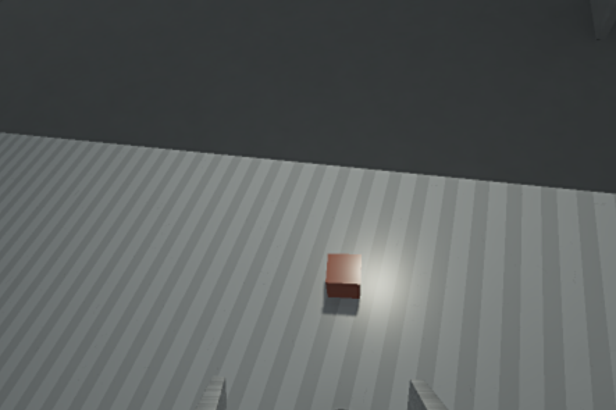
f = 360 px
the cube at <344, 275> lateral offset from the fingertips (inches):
right by 2
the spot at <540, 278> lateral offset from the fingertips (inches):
right by 10
